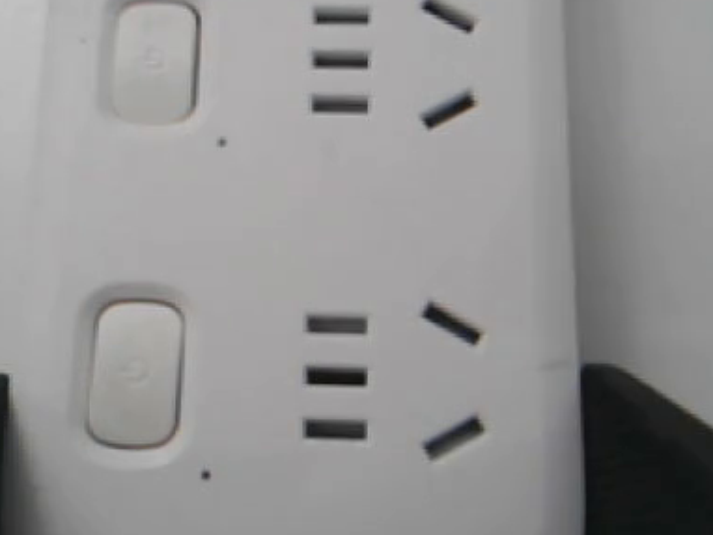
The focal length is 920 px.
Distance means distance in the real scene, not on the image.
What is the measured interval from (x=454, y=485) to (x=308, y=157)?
41 mm

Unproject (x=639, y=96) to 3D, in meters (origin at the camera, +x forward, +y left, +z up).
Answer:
(0.152, -0.045, 0.028)

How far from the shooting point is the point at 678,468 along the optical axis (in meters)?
0.095

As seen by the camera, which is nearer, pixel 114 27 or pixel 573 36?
pixel 114 27

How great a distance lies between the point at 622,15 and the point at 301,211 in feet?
0.254

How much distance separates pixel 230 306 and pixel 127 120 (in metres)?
0.026

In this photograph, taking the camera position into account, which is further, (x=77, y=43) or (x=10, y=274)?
(x=10, y=274)

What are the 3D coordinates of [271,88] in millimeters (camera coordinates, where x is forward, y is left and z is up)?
(110, 10, 22)

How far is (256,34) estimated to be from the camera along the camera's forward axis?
11.2 centimetres

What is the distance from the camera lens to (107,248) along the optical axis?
4.18 inches

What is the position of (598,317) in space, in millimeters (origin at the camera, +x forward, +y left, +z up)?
(145, -37, -8)

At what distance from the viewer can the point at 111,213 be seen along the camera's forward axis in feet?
0.351

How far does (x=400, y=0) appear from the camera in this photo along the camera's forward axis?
0.113 meters

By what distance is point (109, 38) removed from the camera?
11.1cm

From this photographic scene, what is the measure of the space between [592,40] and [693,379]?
56mm

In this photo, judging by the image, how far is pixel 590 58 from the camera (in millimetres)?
153

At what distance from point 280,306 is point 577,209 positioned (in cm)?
6.2

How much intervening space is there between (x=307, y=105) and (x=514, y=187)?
0.087 feet

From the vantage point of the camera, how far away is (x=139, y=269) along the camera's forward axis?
0.106 meters

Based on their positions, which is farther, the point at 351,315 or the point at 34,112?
the point at 34,112

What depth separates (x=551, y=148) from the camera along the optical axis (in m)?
0.112
